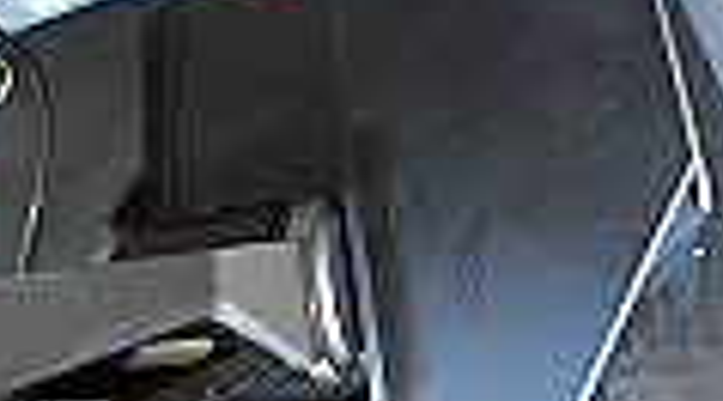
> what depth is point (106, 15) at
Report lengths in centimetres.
49.4 cm.
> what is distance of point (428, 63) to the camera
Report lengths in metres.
About 0.412 m from the camera.
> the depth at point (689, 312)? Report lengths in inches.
Roughly 24.0 in.
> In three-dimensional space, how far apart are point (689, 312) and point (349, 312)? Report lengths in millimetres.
About 452 mm.
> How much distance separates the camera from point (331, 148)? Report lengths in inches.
Around 17.7 in.
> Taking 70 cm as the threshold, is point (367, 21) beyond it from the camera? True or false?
false
